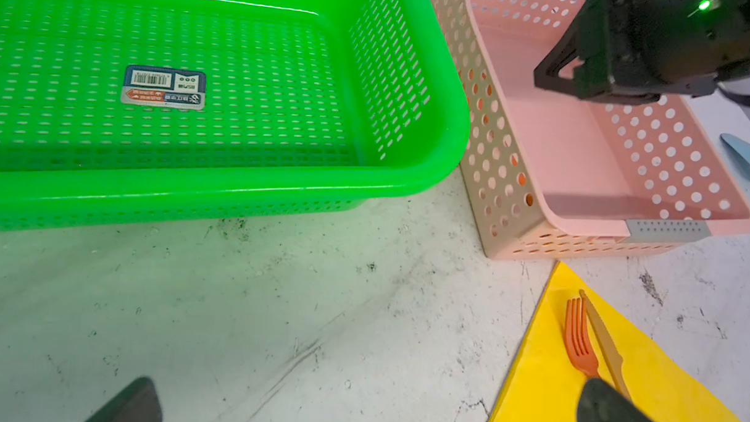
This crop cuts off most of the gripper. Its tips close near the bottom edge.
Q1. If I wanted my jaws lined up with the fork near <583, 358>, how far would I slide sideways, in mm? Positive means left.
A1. -156

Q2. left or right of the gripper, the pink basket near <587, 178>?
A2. right

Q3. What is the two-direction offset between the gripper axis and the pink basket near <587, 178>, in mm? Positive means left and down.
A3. [-215, 106]

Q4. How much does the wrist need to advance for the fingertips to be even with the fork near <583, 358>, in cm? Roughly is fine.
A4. 15

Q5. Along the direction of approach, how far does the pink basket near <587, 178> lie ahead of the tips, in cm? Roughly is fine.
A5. 30

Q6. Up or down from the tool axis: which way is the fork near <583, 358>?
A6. down

